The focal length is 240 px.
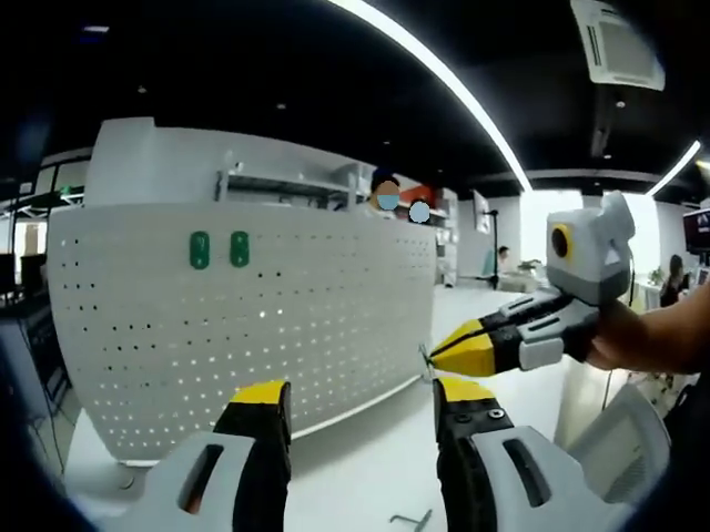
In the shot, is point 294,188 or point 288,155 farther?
point 288,155

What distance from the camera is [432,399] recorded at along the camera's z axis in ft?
1.44

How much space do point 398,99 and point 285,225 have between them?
2.78 metres

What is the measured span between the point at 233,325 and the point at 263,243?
111mm

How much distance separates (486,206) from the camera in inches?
80.88

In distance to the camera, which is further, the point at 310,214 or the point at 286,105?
the point at 286,105

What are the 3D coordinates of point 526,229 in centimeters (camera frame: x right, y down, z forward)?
(371.7, -91.2, 420.8)

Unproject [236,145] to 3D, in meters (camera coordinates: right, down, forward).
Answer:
(-1.491, -1.537, 2.314)

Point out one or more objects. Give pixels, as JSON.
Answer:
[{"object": "bare forearm", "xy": [666, 338]}]

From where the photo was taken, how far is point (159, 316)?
7.77 inches

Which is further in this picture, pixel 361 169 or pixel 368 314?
pixel 361 169

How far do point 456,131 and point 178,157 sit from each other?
3715mm

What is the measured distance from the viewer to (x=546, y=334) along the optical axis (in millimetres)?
111

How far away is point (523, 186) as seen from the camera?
3.99 m

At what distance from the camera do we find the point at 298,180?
2.37 meters

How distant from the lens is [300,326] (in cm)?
32.3

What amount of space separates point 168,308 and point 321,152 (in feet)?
11.18

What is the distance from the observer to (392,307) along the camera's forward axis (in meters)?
0.45
